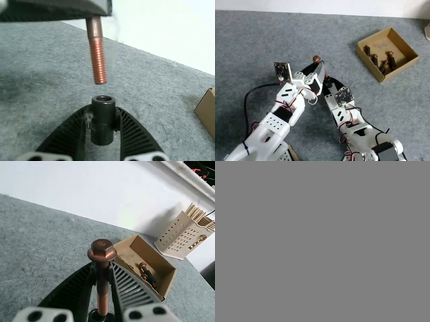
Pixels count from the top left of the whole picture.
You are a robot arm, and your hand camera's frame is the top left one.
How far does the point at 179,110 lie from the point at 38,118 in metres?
0.213

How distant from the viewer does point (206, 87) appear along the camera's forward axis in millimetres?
324

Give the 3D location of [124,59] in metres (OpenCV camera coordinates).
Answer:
(0.032, -0.052, 0.367)

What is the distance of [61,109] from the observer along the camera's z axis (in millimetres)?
207

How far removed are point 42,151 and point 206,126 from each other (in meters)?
0.236

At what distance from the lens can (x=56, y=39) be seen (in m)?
0.390

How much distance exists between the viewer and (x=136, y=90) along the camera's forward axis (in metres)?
0.275

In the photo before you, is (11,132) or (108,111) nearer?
(108,111)

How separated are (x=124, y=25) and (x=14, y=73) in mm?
297

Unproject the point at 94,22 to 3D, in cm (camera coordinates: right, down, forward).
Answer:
(-1.0, -3.5, 9.1)

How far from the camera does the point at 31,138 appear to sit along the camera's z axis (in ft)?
0.549

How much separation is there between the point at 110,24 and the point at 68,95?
285mm

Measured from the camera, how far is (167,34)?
1.265 ft

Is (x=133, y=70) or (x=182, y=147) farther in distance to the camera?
(x=133, y=70)

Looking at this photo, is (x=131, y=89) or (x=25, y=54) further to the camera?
(x=25, y=54)

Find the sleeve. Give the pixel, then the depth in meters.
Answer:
[102, 121], 0.106 meters

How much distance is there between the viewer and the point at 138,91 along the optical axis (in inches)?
10.81

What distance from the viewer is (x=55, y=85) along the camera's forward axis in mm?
245
